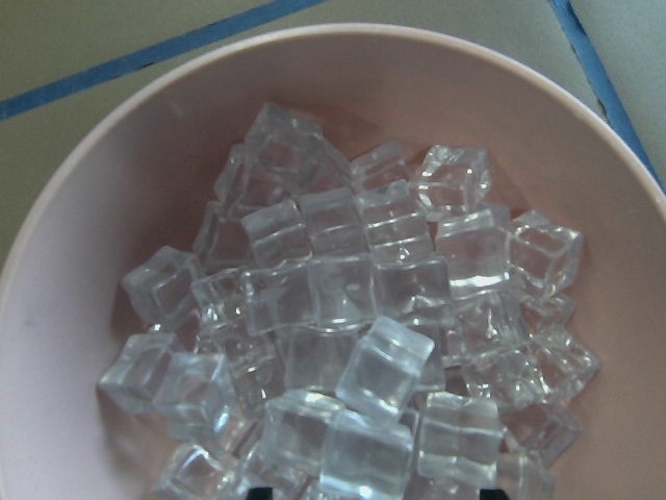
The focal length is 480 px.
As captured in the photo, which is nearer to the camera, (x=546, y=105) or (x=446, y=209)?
(x=546, y=105)

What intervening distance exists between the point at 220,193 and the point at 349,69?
7.1 centimetres

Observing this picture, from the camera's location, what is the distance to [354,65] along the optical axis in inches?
6.09

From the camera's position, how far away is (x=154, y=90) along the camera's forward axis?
0.14 metres

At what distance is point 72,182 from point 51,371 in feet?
0.20

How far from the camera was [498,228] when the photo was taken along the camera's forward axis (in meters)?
0.17

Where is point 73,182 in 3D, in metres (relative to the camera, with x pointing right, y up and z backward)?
(-0.077, 0.019, -0.142)

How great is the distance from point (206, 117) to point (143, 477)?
130mm

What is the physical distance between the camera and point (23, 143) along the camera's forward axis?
0.806 ft

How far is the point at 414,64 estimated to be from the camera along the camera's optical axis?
0.15 meters

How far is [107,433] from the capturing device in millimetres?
169

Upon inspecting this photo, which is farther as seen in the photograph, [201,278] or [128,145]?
[201,278]

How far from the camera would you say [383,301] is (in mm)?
169

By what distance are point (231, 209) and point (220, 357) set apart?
0.06m

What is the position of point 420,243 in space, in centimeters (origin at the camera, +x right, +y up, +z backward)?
(3.1, 0.2, -17.3)

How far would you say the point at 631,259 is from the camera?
14.9 cm

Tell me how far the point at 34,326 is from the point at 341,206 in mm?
107

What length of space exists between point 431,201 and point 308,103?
57 mm

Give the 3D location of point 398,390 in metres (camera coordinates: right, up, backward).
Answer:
(0.020, -0.045, -0.154)

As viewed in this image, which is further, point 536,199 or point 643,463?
point 536,199

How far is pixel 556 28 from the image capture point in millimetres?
246
